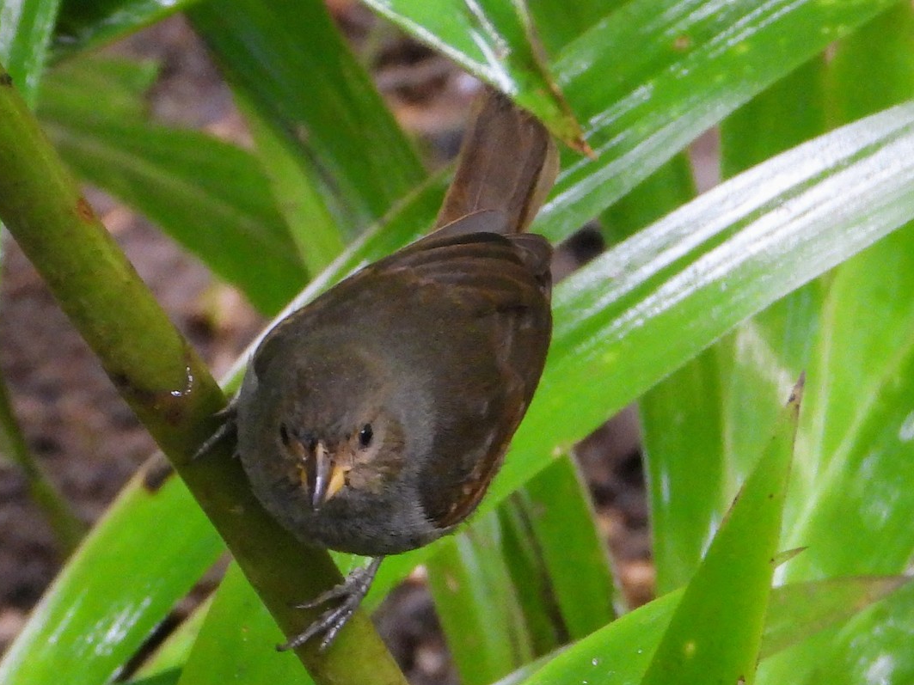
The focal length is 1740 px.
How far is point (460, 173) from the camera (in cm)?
29.8
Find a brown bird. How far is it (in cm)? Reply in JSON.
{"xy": [409, 368], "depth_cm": 28.7}
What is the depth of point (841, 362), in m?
0.29
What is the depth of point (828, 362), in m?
0.29
